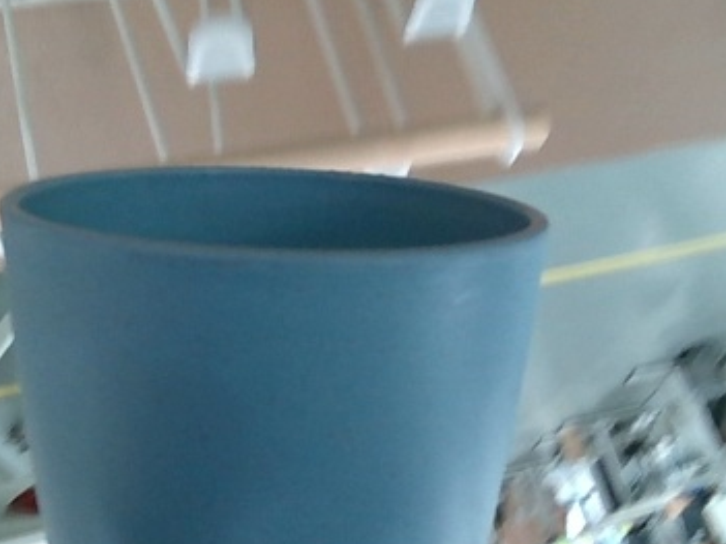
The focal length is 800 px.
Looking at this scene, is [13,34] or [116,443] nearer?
[116,443]

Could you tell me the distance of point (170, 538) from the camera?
0.319 feet

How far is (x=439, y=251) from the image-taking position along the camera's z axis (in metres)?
0.091

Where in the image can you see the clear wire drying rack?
(222, 50)

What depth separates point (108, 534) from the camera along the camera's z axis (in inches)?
3.95

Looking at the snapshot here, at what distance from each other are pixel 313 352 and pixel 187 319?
1.4cm

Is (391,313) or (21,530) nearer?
(391,313)

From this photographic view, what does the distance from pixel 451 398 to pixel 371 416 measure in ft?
0.037

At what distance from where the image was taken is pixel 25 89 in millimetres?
445

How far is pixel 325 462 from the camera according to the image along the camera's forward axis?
3.70 inches

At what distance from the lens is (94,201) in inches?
5.14

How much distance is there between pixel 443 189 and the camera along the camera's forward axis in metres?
0.142

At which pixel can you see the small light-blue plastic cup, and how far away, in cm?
(271, 507), 9.5 cm

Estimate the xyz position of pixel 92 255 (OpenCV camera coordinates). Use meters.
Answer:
(-0.029, -0.002, 0.086)

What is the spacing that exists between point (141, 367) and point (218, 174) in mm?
65

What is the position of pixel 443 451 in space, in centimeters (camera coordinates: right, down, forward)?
(1.0, 2.3, 10.2)

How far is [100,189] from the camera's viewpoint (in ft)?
0.430

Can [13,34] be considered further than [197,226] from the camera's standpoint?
Yes

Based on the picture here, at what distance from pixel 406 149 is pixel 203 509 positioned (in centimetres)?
20.9
